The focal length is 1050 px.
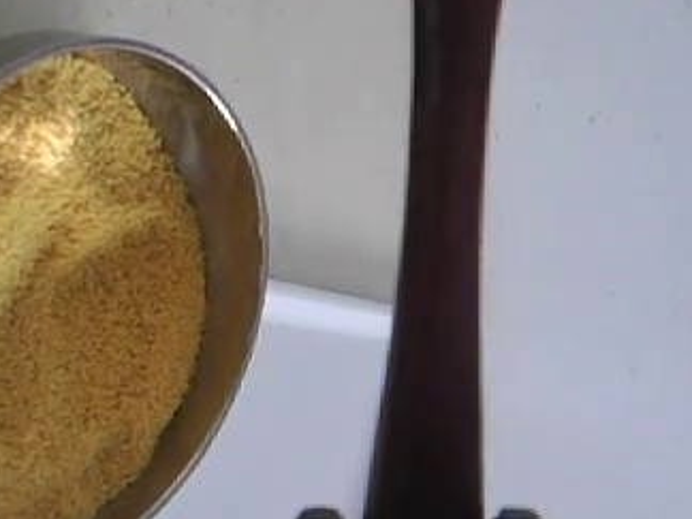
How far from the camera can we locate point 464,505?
0.10 meters

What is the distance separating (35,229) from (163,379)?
2.57 inches

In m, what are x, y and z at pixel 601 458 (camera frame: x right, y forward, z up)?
(0.153, 0.618, -0.119)

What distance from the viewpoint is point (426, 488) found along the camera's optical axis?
0.337 ft

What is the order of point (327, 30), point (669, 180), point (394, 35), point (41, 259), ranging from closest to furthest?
point (41, 259) < point (327, 30) < point (394, 35) < point (669, 180)

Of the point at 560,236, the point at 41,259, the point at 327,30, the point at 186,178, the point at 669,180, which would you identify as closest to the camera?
the point at 41,259

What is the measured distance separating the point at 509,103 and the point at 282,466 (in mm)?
237

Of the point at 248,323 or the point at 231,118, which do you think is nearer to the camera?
the point at 231,118

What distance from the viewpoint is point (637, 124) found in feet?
1.77

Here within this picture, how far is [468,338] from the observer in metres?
0.11

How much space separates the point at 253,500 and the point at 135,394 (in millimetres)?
176

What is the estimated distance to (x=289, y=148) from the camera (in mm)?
443

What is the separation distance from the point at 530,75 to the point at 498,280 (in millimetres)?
124

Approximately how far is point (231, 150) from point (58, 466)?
100 millimetres

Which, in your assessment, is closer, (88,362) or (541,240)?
(88,362)

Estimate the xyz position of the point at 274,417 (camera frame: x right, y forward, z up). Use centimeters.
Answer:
(-3.2, 47.4, -7.1)

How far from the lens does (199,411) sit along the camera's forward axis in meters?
0.33

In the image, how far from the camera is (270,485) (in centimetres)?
48.5

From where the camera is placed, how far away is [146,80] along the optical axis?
29.0cm

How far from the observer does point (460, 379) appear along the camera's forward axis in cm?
10.4

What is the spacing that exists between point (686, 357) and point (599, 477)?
0.10 meters

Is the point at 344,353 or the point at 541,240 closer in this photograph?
the point at 344,353

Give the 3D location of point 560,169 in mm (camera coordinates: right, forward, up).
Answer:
(118, 575, 49)
